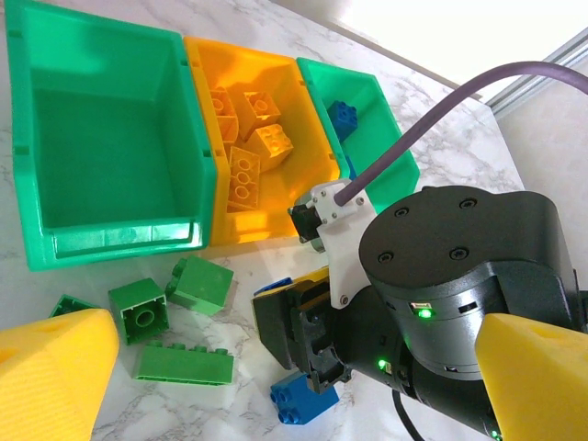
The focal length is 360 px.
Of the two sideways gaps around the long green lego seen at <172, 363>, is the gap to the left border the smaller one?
yes
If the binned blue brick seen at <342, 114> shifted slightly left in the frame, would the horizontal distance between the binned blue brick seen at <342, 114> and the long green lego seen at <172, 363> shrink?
yes
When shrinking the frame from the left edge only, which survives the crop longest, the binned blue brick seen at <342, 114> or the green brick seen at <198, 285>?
the binned blue brick
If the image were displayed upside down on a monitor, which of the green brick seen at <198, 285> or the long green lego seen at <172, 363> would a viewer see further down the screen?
the green brick
